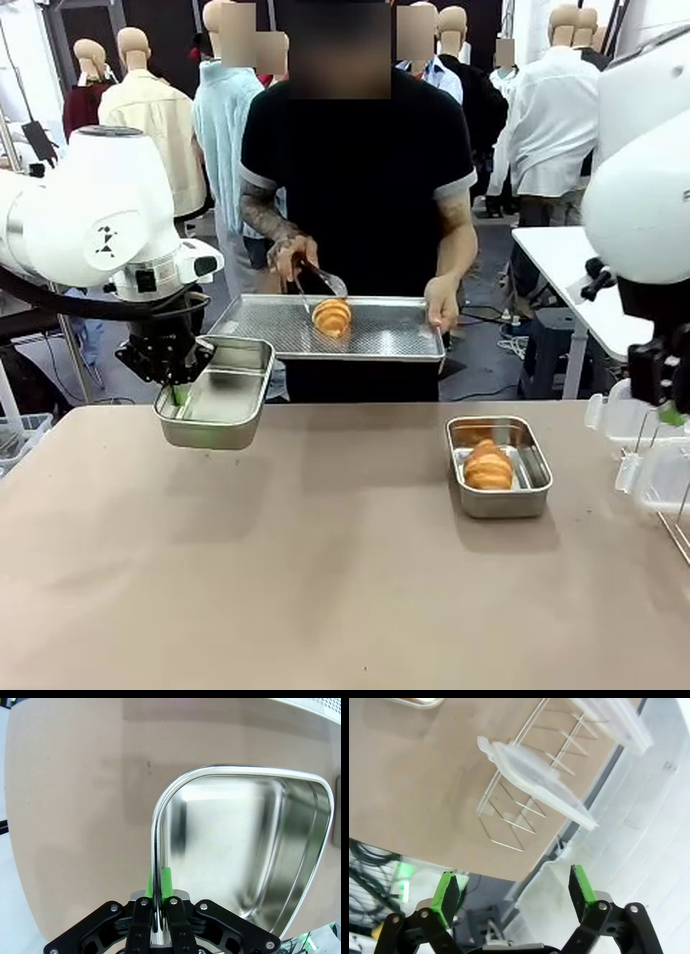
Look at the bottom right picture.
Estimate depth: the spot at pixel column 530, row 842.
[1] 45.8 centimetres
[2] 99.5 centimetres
1
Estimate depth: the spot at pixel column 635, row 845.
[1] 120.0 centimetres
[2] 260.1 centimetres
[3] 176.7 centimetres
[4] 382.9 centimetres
1
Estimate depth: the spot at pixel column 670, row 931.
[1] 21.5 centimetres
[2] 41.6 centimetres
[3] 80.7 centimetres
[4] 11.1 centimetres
3
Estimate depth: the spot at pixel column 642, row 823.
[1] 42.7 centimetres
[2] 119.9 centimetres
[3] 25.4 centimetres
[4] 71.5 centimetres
2
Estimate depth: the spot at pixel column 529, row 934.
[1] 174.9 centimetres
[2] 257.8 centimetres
1
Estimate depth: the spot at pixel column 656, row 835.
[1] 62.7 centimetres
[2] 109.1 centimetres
2
